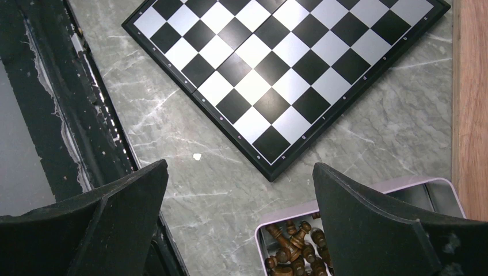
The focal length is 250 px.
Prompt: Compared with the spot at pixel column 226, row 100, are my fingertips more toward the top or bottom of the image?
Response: bottom

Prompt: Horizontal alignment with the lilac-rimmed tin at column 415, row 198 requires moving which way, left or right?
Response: right

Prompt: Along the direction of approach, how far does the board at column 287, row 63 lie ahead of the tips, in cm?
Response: 17.1

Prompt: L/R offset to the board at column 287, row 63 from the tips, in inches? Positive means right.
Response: 2.0

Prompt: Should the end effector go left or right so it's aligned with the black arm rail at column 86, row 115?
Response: left

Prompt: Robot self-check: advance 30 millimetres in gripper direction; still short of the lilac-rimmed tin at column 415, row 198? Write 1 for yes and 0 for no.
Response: 1

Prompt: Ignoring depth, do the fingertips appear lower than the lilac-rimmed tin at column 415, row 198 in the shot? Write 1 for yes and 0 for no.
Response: 0

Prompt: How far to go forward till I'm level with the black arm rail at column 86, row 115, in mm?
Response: 157

